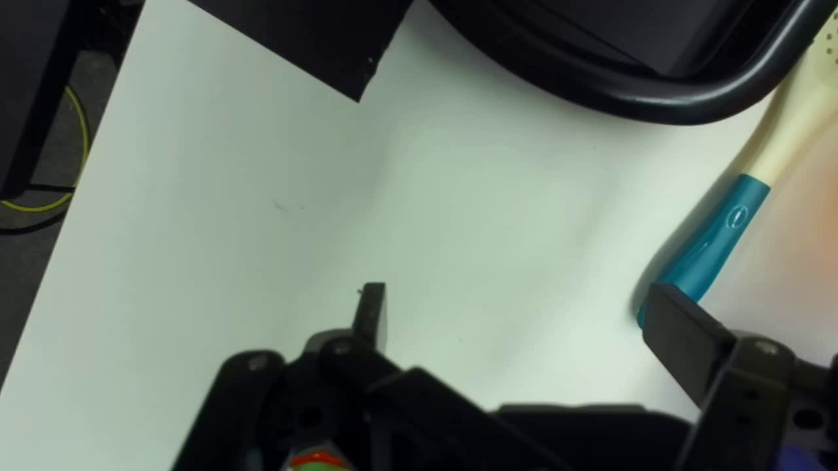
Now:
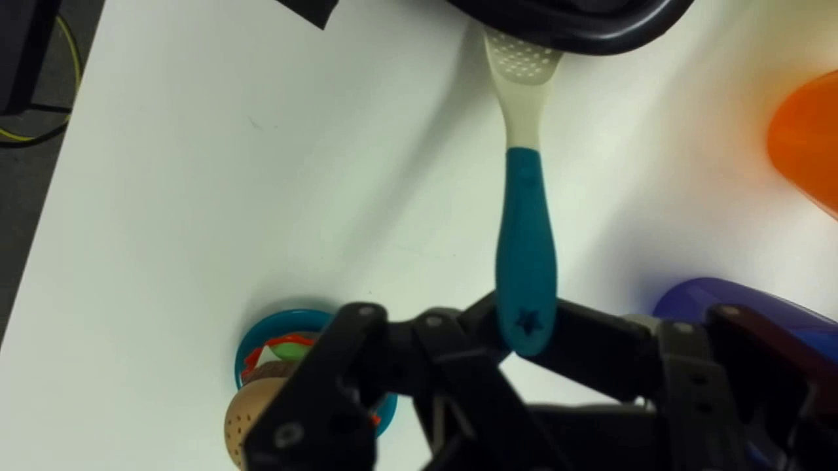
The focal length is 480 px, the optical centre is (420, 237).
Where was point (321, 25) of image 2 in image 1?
[356, 98]
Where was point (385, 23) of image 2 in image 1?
[425, 93]
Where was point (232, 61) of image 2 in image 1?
[254, 137]
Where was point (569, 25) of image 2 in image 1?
[642, 93]
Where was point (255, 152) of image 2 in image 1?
[276, 234]
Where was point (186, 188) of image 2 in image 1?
[198, 276]
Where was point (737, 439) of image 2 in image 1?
on the gripper
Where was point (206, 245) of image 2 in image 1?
[218, 339]
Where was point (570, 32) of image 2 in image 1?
[644, 100]
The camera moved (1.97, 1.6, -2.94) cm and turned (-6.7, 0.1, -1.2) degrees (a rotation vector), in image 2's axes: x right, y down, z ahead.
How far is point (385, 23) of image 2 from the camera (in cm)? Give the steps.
Same point in image 1: (425, 93)
Lens distortion: small
Without the rotation = (425, 93) rotated by (6.7, -0.1, 1.2) degrees = (428, 29)
Parallax in x = 428 − 385 = 43 px
Pixels from centre = 428 − 420 = 8 px
Depth = (focal length × move right − pixels from centre × move ahead) ÷ parallax = (480 × 1.97 − 8 × (-2.94)) ÷ 43 = (945.6 − (-23.52)) ÷ 43 = 969.12 ÷ 43 = 22.5 cm
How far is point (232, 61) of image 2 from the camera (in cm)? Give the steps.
Same point in image 1: (254, 137)
Lens distortion: small
Without the rotation = (254, 137) rotated by (6.7, -0.1, 1.2) degrees = (250, 73)
Parallax in x = 250 − 232 = 18 px
Pixels from centre = 250 − 420 = -170 px
Depth = (focal length × move right − pixels from centre × move ahead) ÷ parallax = (480 × 1.97 − (-170) × (-2.94)) ÷ 18 = (945.6 − 499.8) ÷ 18 = 445.8 ÷ 18 = 24.8 cm
